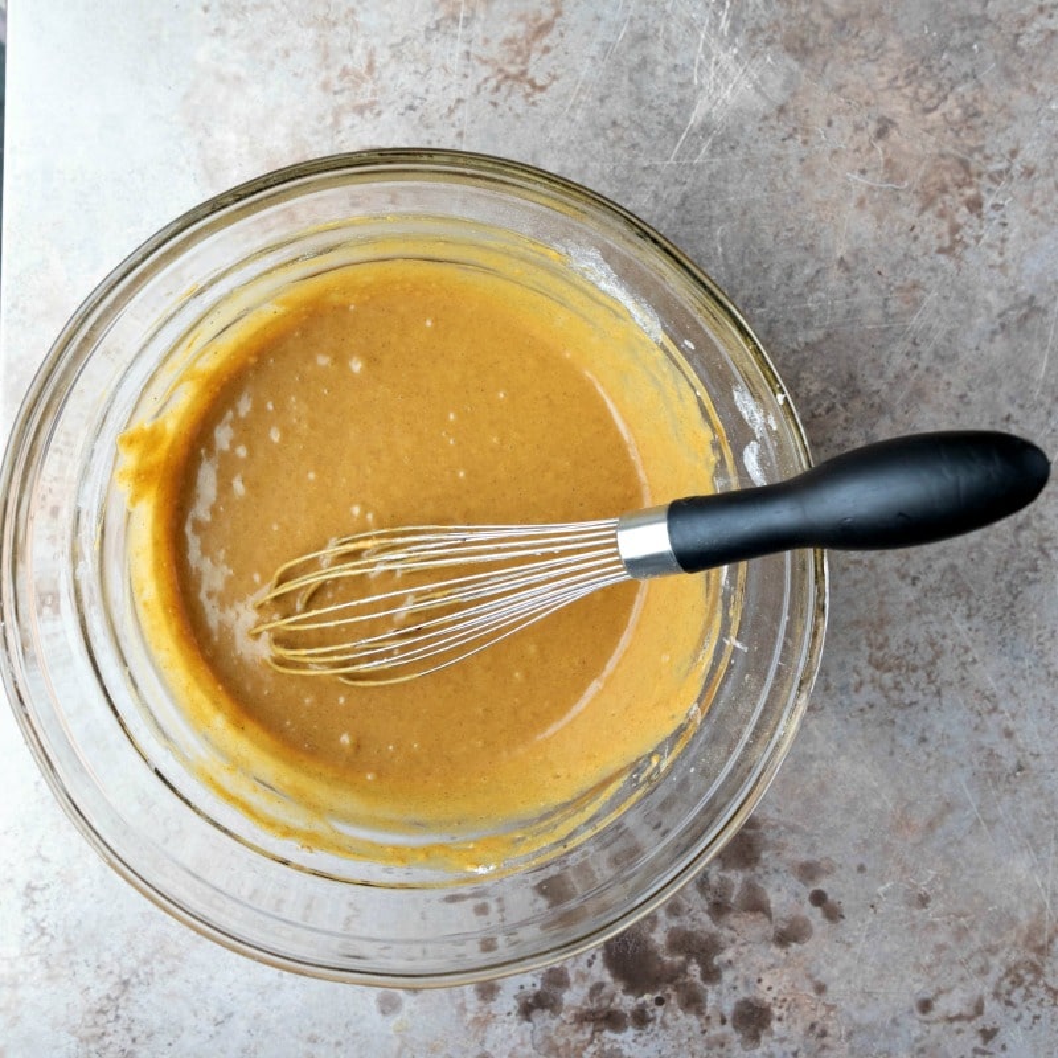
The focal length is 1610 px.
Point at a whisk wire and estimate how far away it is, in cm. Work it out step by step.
Pixel: (431, 606)
Opposite edges: (254, 632), (616, 553)
Apparent size = sqrt((616 - 254)^2 + (632 - 553)^2) = 371 px
Real size: about 13.4 cm
Depth = focal length * real size / apparent size = 1610 * 13.4 / 371 = 58.2 cm
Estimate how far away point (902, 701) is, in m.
0.60
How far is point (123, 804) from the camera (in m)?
0.57
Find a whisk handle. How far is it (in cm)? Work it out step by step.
Pixel: (865, 500)
Opposite edges: (669, 540), (1048, 463)
Apparent size = sqrt((1048 - 669)^2 + (540 - 463)^2) = 387 px
Real size: about 11.3 cm
Depth = focal length * real size / apparent size = 1610 * 11.3 / 387 = 47.0 cm
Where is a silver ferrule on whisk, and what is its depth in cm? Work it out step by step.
Pixel: (646, 544)
Opposite edges: (639, 511), (652, 575)
Apparent size = sqrt((652 - 639)^2 + (575 - 511)^2) = 65 px
Real size: about 2.1 cm
Depth = focal length * real size / apparent size = 1610 * 2.1 / 65 = 52.0 cm
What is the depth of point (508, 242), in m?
0.59
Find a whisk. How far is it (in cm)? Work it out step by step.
Pixel: (565, 564)
Opposite edges: (254, 630), (1048, 464)
Apparent size = sqrt((1048 - 254)^2 + (630 - 464)^2) = 811 px
Real size: about 28.4 cm
Depth = focal length * real size / apparent size = 1610 * 28.4 / 811 = 56.4 cm
